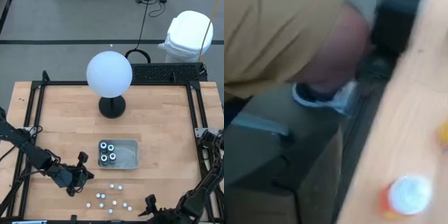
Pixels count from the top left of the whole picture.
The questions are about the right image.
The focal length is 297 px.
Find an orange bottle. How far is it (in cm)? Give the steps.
Position in the image: (407, 195)
Endpoints: (403, 176), (407, 215)
Size in pixels = √((407 − 403)² + (215 − 176)²) = 39 px
Physical size ≈ 1.7 cm
Depth = focal length × physical size / size in pixels = 297 × 1.7 / 39 = 12.9 cm
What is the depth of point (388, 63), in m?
0.206
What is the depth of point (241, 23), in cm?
46.9
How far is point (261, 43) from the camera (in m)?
0.481
